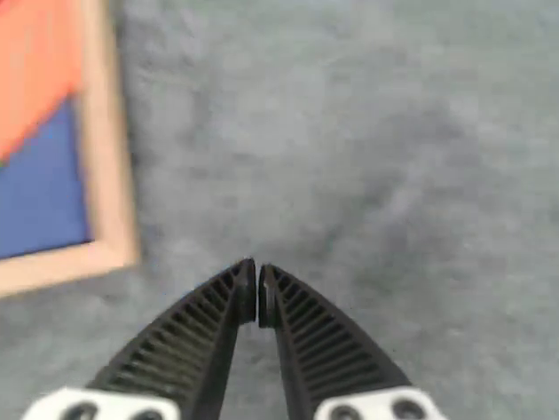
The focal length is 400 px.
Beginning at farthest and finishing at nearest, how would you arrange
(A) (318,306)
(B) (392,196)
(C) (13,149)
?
(B) (392,196) > (C) (13,149) > (A) (318,306)

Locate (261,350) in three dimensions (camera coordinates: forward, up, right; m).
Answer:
(0.138, -0.048, -0.006)

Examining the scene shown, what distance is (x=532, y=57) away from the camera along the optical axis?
18.8 cm

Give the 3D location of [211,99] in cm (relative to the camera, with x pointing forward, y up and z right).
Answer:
(15.1, 4.2, -2.6)

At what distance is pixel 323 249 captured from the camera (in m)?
0.150

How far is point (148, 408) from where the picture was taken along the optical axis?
0.072 m

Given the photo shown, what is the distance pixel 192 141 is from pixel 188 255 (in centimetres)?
4.1

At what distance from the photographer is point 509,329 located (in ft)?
0.539

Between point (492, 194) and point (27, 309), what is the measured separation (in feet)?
0.580

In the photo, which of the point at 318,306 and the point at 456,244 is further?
the point at 456,244

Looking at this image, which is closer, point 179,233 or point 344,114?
point 179,233

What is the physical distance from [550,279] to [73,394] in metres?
0.182

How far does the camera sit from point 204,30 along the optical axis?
155 mm

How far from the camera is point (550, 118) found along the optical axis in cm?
18.3

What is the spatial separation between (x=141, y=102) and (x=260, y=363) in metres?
0.100

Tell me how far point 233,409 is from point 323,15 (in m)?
0.154

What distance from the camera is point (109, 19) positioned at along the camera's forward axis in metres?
0.147

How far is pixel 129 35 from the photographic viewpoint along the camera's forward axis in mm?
148

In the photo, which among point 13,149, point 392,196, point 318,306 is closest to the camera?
point 318,306

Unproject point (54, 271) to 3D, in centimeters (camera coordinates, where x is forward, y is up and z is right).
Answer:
(12.4, -1.9, -6.9)

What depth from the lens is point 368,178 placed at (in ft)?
0.521

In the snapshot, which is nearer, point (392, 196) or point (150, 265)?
point (150, 265)

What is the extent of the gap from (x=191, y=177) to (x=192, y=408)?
0.283ft
